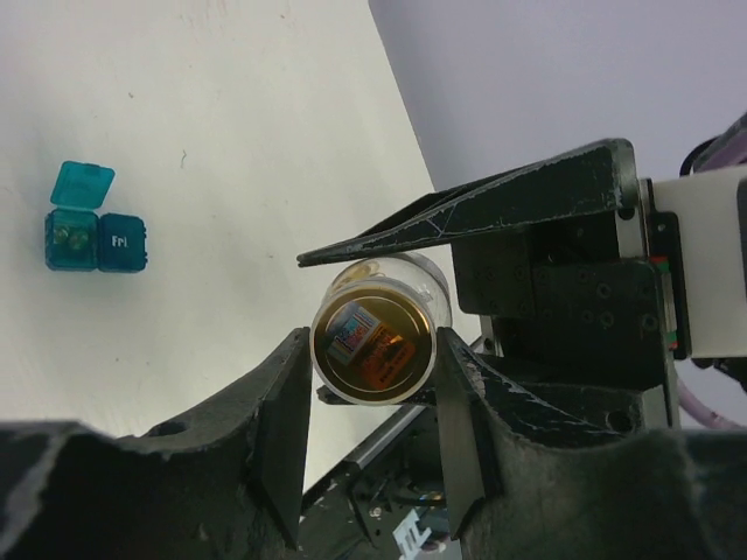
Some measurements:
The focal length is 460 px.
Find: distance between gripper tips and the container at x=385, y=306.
Approximately 1.7 cm.
